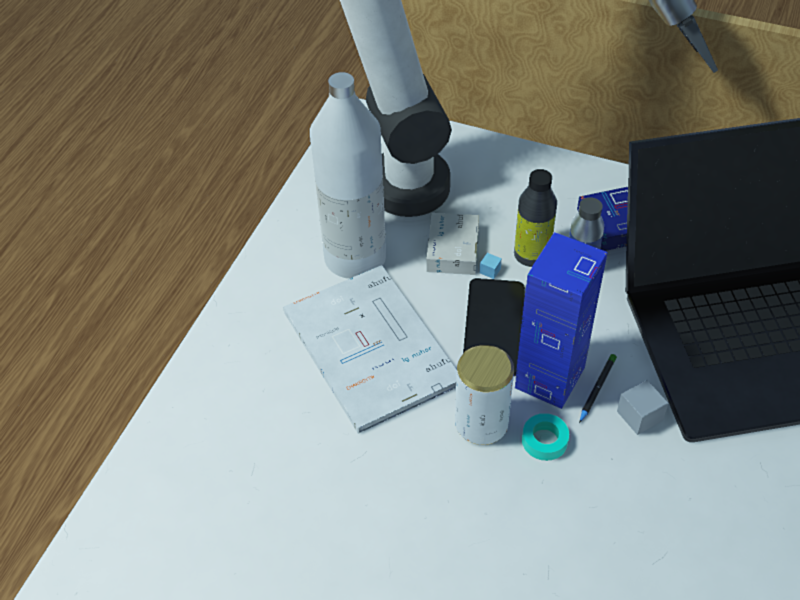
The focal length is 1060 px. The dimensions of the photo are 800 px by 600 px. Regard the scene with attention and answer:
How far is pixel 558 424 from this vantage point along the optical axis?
128.5 centimetres

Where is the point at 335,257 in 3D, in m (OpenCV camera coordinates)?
(-0.088, -0.058, 1.439)

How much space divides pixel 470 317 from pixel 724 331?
1.085 ft

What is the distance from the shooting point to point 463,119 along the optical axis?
6.469 feet

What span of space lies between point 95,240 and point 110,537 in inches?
66.82

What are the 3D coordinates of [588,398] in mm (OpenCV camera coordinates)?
(236, 123, 1322)

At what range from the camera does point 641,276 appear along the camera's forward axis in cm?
141.2

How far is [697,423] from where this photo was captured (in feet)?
4.233

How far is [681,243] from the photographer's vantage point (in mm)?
1396

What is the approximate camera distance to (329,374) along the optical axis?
1.345 m

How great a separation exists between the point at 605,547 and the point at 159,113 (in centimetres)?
228.6

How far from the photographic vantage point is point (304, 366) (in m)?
1.371

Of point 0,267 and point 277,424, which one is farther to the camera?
point 0,267

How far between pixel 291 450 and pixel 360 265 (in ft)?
0.943

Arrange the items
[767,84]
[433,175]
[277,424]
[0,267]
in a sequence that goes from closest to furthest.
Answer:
[277,424], [433,175], [767,84], [0,267]

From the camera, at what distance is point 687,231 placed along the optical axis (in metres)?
1.389

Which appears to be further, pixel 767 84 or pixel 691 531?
pixel 767 84
